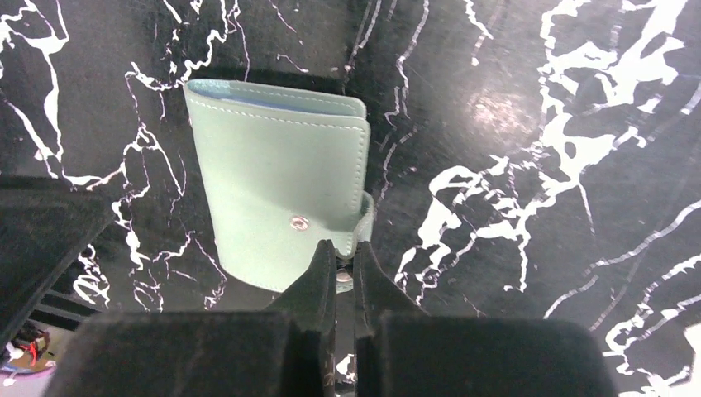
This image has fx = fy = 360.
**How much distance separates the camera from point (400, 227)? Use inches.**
The depth is 7.3 inches.

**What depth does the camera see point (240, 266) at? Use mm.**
About 184 millimeters.

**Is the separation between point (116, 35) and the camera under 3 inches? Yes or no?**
No.

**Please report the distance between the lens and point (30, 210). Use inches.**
4.4 inches.

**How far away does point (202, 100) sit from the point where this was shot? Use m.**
Its depth is about 0.137 meters.

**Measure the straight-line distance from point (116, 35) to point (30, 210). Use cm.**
I'd say 7.8 centimeters.

